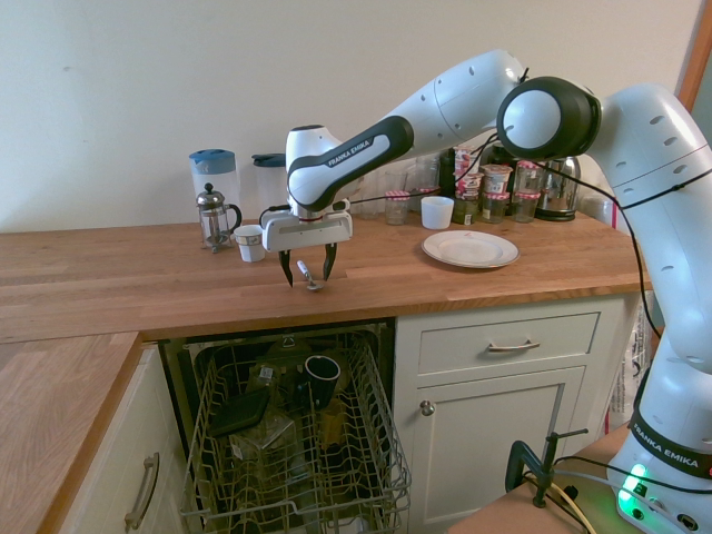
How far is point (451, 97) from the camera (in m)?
0.65
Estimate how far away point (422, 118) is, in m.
0.68
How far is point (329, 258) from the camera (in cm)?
102.6
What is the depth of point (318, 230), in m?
0.97
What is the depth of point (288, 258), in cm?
98.2
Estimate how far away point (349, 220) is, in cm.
99.0
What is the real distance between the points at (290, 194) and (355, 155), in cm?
14.7
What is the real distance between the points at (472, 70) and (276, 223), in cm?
47.9
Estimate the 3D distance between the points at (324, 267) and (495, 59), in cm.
58.0
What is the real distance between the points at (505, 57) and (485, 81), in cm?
4.3
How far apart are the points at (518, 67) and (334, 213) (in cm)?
45.9
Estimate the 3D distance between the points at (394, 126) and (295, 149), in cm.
25.5
